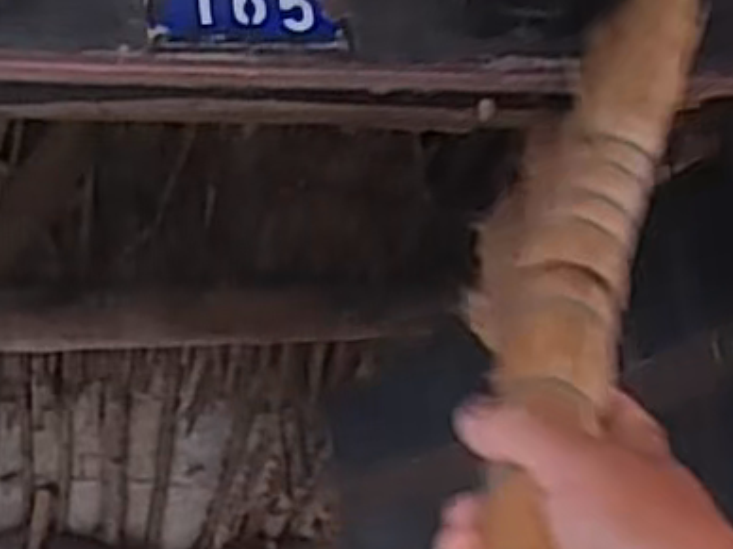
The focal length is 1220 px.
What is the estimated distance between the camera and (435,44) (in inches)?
26.35

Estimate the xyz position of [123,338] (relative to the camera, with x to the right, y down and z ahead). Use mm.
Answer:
(-345, 91, 1710)

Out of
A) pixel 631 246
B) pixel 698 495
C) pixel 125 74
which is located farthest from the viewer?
pixel 125 74

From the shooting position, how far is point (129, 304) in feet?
5.52

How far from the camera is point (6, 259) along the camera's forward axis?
1.61 metres

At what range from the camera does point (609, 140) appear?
0.54 meters

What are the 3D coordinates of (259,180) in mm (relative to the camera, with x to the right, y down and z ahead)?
(-148, -130, 1680)

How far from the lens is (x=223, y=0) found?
64.9 centimetres

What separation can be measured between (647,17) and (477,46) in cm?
11.6

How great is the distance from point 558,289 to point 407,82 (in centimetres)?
22.1

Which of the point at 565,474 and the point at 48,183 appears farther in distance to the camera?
the point at 48,183

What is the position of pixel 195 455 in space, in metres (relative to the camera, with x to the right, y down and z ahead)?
(-0.298, 0.317, 2.104)

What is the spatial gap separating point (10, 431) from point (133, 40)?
142.7 centimetres

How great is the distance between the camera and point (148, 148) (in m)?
1.53

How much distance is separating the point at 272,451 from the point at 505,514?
1.79 meters

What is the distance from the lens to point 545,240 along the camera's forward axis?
513 millimetres

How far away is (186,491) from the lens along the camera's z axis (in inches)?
87.03

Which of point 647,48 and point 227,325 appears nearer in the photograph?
point 647,48

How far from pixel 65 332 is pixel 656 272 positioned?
0.99 metres

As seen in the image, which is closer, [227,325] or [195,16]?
[195,16]

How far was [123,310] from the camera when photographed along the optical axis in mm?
1686

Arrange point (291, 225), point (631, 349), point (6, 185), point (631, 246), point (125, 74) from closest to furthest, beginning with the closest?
point (631, 246) < point (125, 74) < point (631, 349) < point (6, 185) < point (291, 225)

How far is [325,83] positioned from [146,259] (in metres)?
1.03
